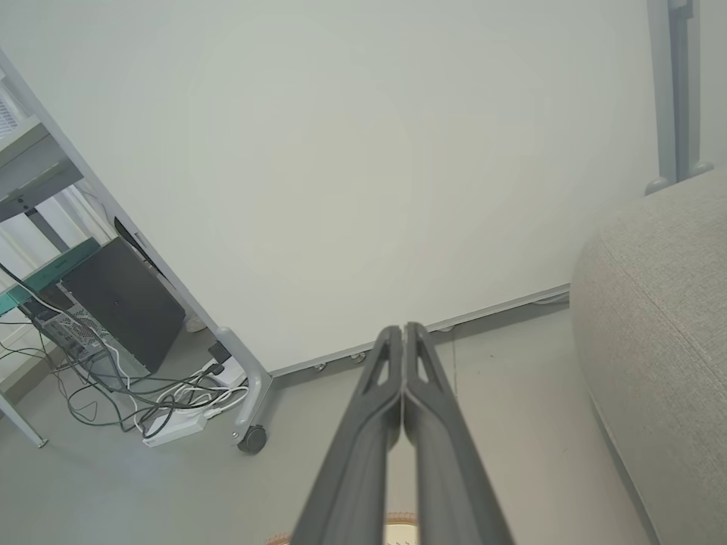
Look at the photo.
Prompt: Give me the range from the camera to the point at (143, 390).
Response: 1373 millimetres or so.

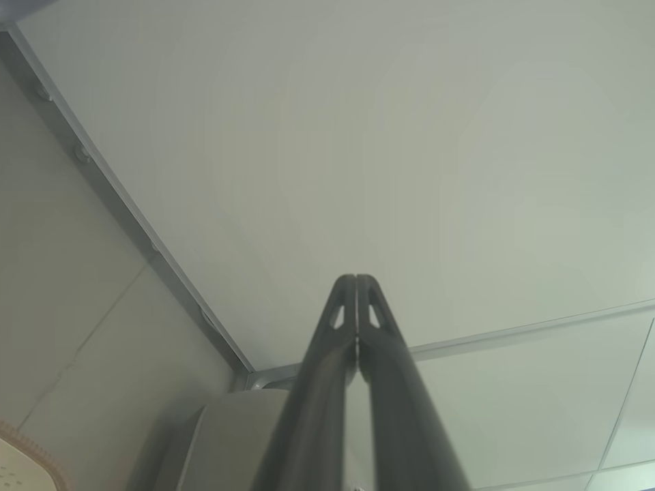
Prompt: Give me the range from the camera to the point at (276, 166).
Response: 637 millimetres or so.

